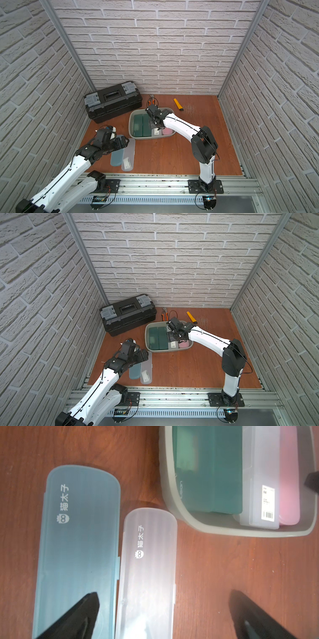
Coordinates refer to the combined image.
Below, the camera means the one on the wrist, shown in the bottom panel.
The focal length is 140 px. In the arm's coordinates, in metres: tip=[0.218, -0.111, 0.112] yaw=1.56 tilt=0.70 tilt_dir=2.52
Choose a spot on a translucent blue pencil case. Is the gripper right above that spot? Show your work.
Translucent blue pencil case: pixel (77, 539)
Spot straight below the gripper: (133, 564)
Offset right in the picture: about -0.062 m
Offset up in the picture: about 0.031 m
Picture right, in the arm's axes = (cos(yaw), sin(yaw)) = (cos(1.56), sin(1.56)) = (0.011, 1.000)
Picture up, in the arm's axes = (-sin(yaw), cos(yaw)) = (-1.000, 0.011)
Move = offset right * picture right + offset up * picture up = -0.062 * (0.011, 1.000) + 0.031 * (-1.000, 0.011) = (-0.032, -0.062) m
New position = tip + move = (0.218, -0.111) + (-0.032, -0.062) = (0.186, -0.173) m
Length of the move = sqrt((-0.032)^2 + (-0.062)^2) = 0.070 m
Lined up (within 0.02 m)? 0.070 >= 0.02, so no
